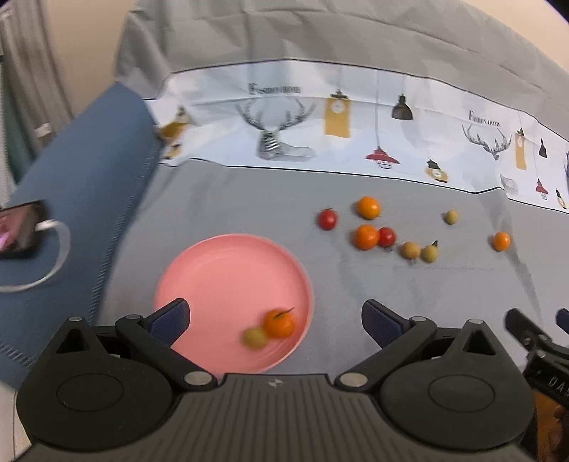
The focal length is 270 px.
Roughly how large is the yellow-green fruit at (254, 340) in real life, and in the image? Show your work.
Physical span ≈ 2.8 cm
Edges: (250, 327), (258, 349)
Span in pixels = √((258 - 250)² + (349 - 327)²) = 23 px
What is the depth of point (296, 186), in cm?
48.6
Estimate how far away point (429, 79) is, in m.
0.50
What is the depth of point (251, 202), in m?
0.46
